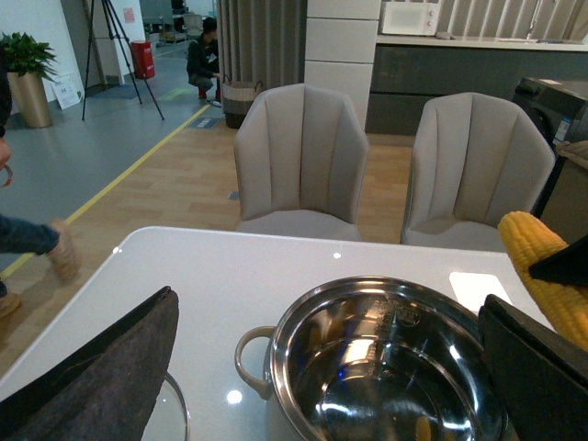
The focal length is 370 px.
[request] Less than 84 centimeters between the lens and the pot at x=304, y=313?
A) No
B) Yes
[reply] B) Yes
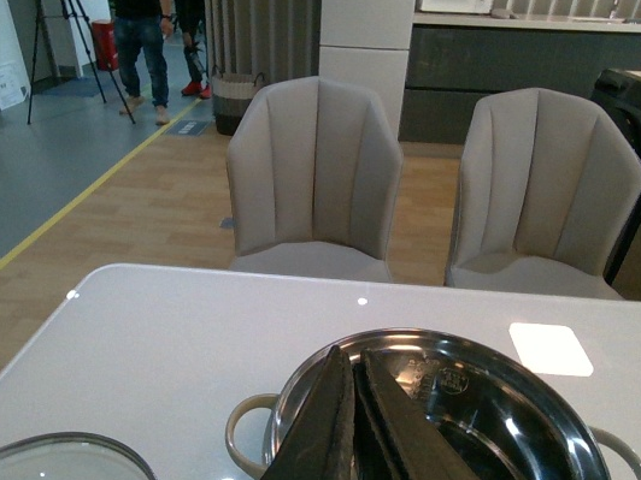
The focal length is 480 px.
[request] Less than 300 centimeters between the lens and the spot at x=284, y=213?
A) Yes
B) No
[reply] A) Yes
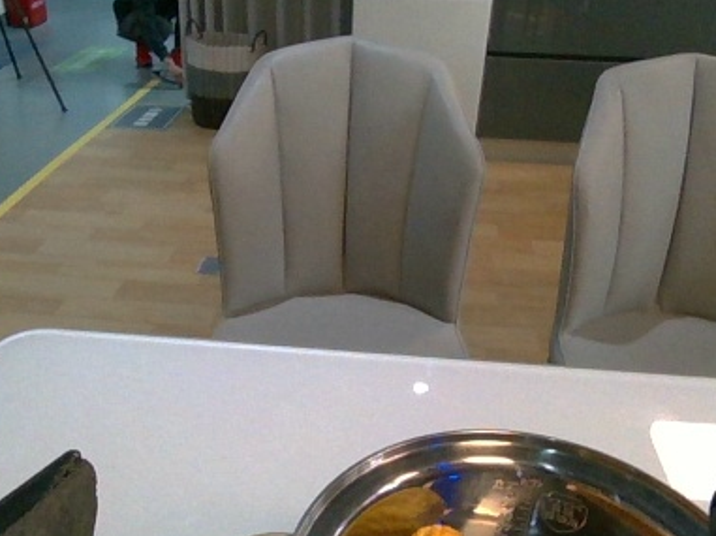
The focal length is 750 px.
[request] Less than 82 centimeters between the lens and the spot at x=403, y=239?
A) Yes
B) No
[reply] B) No
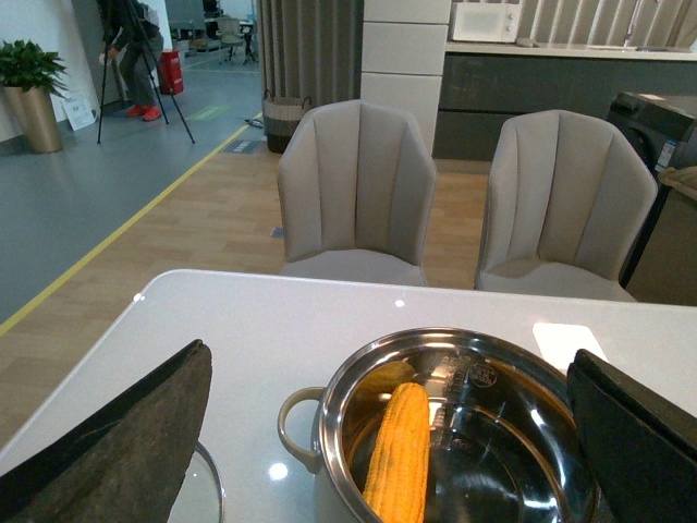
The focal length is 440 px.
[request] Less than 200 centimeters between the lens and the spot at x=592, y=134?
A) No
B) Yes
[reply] B) Yes
